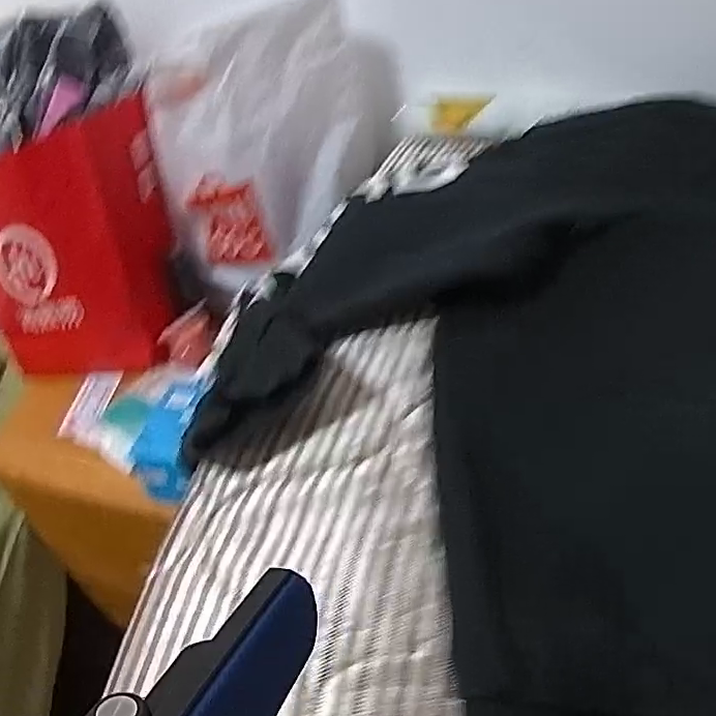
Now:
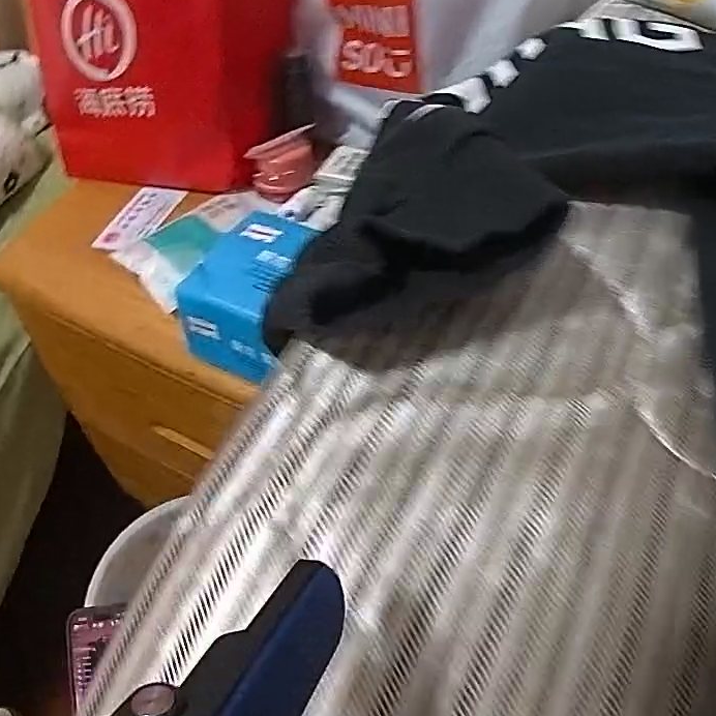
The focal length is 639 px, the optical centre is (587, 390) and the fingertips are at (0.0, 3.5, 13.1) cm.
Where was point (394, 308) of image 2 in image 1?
[243, 433]
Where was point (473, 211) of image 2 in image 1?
[274, 367]
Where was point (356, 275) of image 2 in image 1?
[217, 419]
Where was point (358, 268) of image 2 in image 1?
[217, 415]
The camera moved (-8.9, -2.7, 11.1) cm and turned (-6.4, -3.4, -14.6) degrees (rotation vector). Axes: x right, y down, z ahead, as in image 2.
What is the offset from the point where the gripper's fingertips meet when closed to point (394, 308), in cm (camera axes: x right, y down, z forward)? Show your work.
Match in image 1: (243, 433)
Lens distortion: too large to triangulate
Depth ≈ 17.1 cm
Right of the camera ≈ -5.4 cm
Down from the camera ≈ -2.3 cm
Offset = (right, down, depth) − fingertips = (-5.4, -2.3, 17.1) − (0.0, 3.5, 13.1) = (-5.4, -5.8, 4.0) cm
Between the fingers? no
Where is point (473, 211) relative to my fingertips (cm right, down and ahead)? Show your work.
Match in image 1: (274, 367)
Lens distortion: too large to triangulate
Depth ≈ 17.8 cm
Right of the camera ≈ -3.3 cm
Down from the camera ≈ -5.2 cm
Offset = (right, down, depth) − fingertips = (-3.3, -5.2, 17.8) − (0.0, 3.5, 13.1) = (-3.3, -8.7, 4.7) cm
Between the fingers? no
